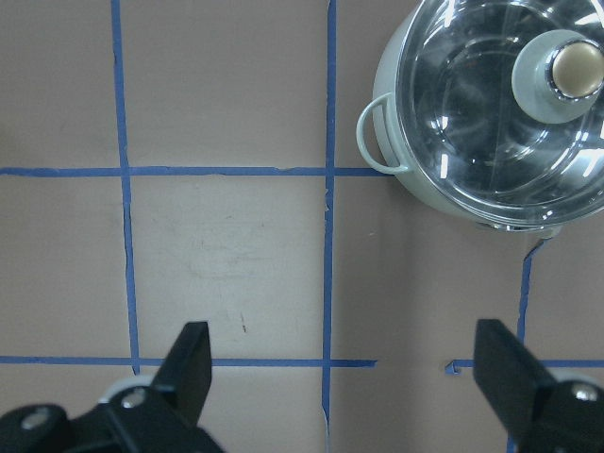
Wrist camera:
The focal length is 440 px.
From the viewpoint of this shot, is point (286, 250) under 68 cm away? yep
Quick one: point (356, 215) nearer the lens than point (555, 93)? nope
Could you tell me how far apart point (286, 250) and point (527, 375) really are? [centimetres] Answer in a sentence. I get 42.8 cm.
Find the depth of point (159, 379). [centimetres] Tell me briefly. 11.0 cm, roughly.
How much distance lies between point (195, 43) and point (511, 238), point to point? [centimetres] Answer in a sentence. I get 43.1 cm.
